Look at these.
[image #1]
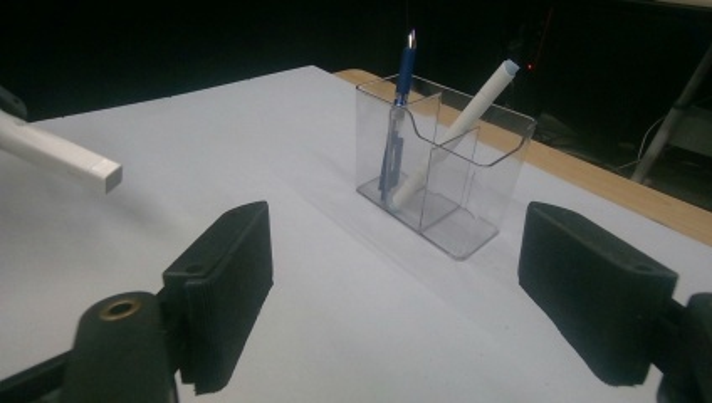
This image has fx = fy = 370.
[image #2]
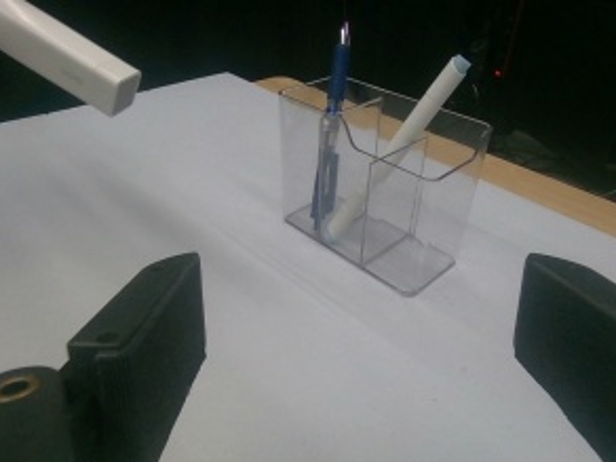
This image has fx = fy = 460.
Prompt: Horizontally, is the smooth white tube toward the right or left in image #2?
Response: Right.

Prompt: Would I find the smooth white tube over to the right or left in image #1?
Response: Left.

